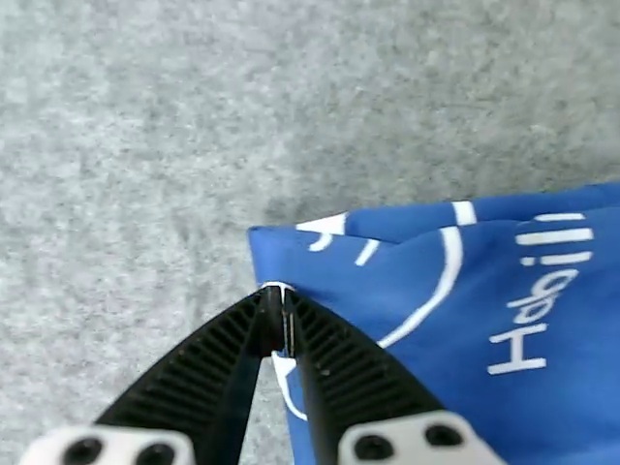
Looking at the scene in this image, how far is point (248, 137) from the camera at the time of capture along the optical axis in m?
0.133

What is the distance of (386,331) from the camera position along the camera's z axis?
0.437ft

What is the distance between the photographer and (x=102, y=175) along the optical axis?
13.6 cm

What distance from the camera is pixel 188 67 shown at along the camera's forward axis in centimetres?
12.6

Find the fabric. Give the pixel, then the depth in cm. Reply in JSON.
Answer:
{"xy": [408, 281], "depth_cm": 12.9}

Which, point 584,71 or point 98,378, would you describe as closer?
point 584,71

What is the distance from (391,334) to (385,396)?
0.161ft

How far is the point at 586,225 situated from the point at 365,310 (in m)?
0.068

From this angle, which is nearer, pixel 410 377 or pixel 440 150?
pixel 410 377

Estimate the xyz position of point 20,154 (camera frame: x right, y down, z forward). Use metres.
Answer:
(-0.084, -0.022, 0.134)

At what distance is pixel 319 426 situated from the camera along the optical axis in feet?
0.282

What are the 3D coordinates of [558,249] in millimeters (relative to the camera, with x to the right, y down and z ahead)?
(76, 6, 129)

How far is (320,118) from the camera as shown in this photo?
13.1 cm

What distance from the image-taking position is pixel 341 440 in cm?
7.6

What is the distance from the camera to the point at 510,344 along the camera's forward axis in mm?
140

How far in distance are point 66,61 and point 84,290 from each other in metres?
0.072

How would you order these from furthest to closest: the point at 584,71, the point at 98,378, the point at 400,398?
1. the point at 98,378
2. the point at 584,71
3. the point at 400,398

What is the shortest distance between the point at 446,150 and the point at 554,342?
7.0 cm
